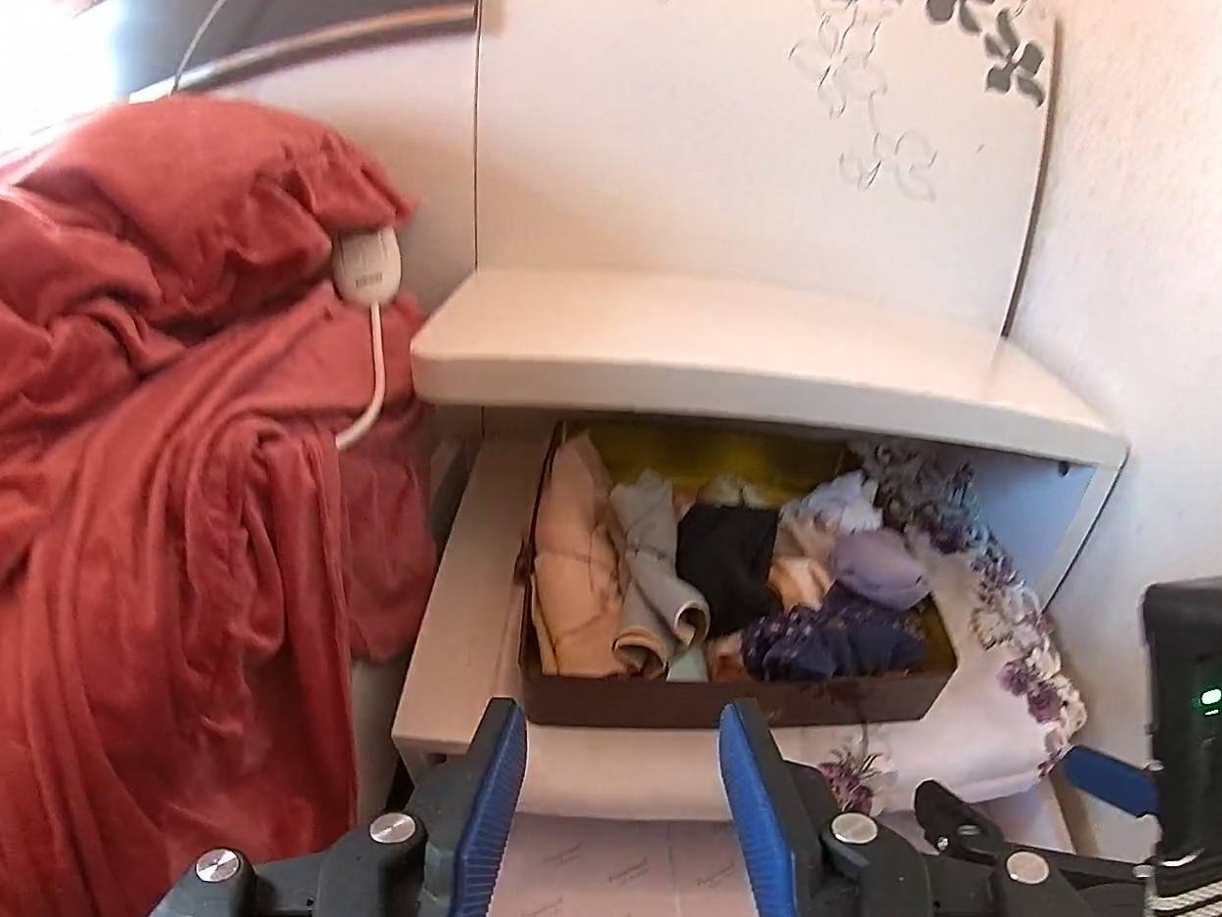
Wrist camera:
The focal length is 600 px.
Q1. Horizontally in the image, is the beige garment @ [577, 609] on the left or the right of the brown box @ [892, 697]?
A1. Left

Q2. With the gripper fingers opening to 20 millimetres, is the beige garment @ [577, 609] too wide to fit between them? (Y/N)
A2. Y

